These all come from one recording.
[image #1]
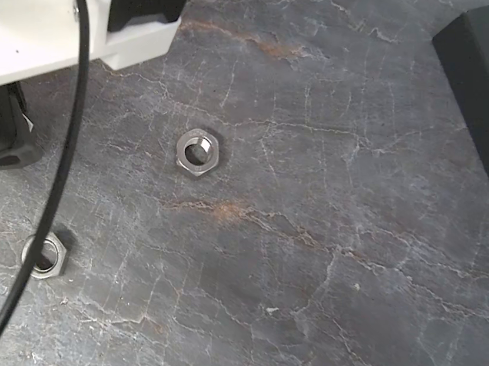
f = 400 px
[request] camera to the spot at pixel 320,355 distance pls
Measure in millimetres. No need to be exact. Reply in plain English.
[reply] Roughly 231 mm.
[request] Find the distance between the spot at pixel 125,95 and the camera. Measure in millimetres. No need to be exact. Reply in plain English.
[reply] About 236 mm.
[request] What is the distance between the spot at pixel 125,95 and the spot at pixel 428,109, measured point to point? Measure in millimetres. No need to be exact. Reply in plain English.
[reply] It comes to 181 mm.
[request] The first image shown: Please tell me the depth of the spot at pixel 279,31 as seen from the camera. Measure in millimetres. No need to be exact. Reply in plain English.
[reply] About 272 mm from the camera.
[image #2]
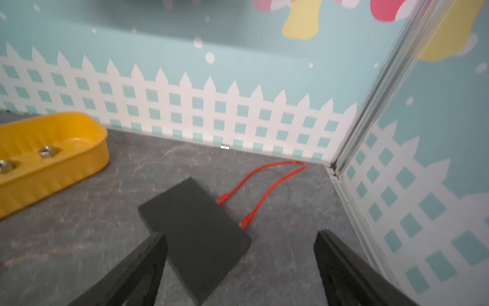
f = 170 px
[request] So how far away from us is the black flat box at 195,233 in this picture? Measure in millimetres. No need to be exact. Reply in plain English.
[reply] About 254 mm.
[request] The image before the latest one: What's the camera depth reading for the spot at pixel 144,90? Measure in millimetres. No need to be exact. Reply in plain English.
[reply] 240 mm or so.
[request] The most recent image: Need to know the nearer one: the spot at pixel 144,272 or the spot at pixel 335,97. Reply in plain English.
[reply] The spot at pixel 144,272, I think.
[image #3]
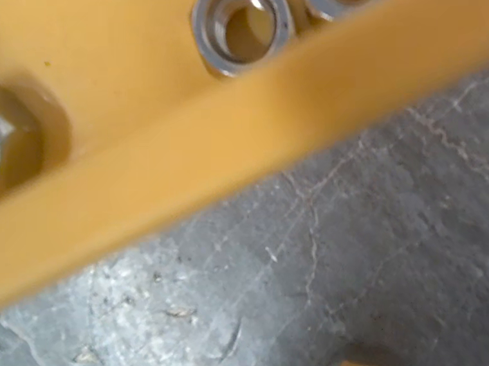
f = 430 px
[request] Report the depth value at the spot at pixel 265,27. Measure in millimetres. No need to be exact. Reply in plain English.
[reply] It's about 92 mm away.
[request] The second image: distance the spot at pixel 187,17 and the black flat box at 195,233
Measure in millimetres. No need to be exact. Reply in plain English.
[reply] I get 388 mm.
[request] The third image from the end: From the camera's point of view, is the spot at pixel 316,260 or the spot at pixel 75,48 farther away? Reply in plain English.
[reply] the spot at pixel 316,260
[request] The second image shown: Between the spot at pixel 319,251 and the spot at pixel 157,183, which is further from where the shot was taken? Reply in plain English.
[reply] The spot at pixel 157,183 lies farther out.
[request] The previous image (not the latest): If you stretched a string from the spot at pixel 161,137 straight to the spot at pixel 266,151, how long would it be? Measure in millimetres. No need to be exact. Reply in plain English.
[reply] Straight line: 298 mm.
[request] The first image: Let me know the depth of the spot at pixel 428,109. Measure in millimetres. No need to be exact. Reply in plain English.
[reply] Estimated at 283 mm.
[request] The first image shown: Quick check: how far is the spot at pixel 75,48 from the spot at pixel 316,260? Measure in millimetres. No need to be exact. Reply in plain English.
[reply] About 171 mm, straight-line.
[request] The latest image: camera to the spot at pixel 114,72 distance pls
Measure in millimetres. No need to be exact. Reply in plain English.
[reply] Roughly 101 mm.
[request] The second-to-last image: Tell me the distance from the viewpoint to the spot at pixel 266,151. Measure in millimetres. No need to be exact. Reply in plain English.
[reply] It's 504 mm away.
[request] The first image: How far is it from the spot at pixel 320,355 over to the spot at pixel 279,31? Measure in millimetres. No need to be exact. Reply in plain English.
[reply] I get 180 mm.
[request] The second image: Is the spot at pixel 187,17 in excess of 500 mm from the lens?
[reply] No.
